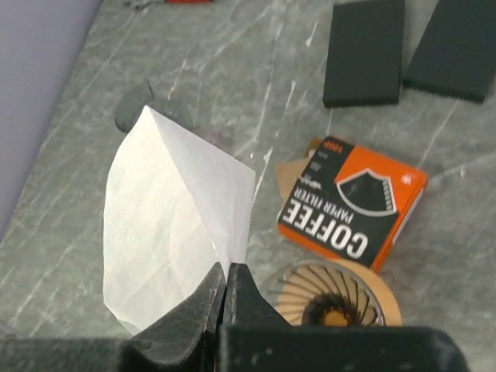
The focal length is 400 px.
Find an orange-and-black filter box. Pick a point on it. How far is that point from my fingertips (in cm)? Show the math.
Where the fingertips would meet: pixel (231, 268), depth ≈ 14.9 cm
Orange-and-black filter box: pixel (357, 192), depth ≈ 47.5 cm
Forward = object depth - fingertip depth = 47.5 - 14.9 = 32.6 cm
Right of the fingertips ≈ 13.8 cm
Down from the fingertips ≈ -5.0 cm
Straight-line distance = √(forward² + right² + down²) = √(32.6² + 13.8² + (-5.0)²) = 35.8 cm
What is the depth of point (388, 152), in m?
0.529
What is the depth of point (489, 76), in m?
0.482
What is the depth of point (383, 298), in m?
0.357
